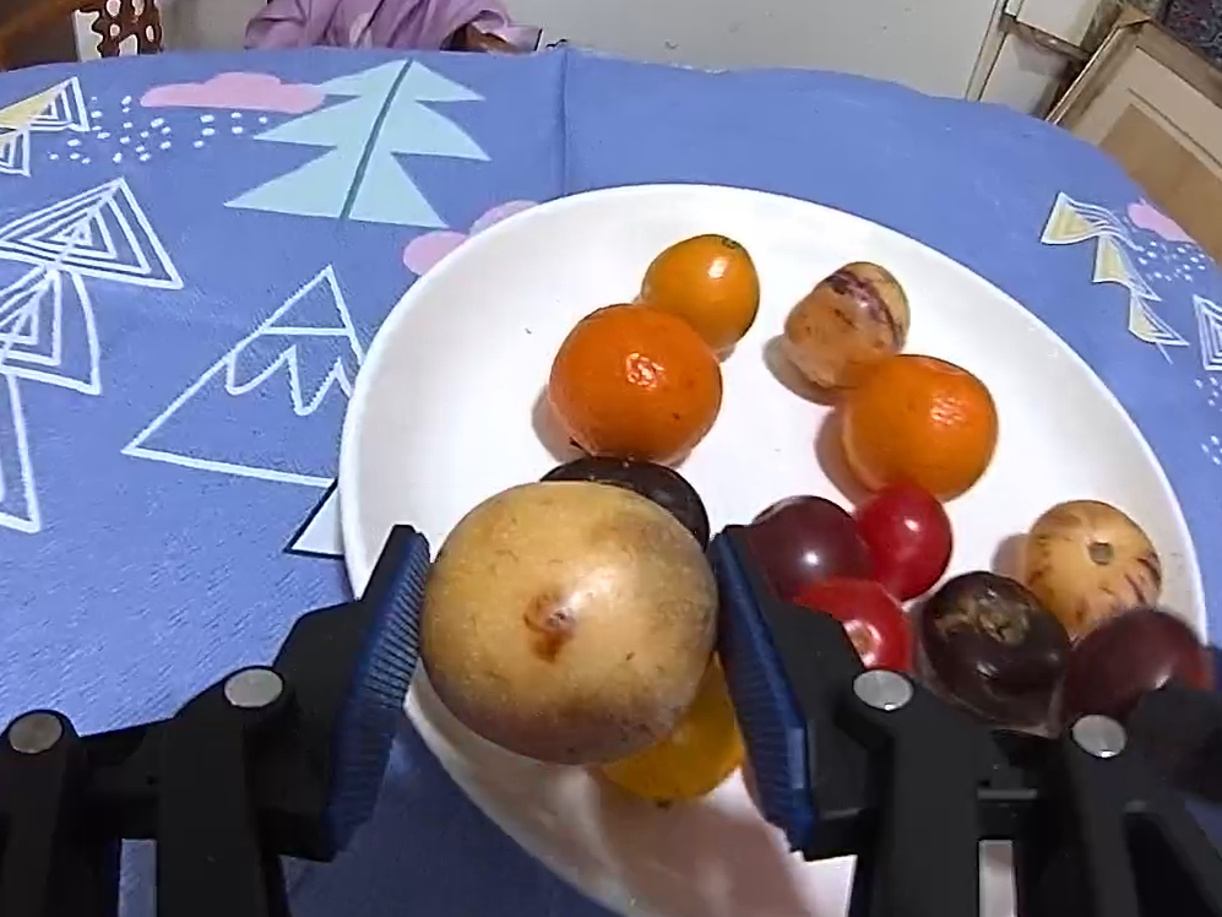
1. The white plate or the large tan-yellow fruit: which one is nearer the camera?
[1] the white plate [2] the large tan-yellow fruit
2
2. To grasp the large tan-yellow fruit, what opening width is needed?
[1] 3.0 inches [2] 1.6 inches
2
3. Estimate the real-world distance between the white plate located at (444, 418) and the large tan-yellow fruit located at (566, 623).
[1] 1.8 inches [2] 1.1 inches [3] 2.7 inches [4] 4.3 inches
4
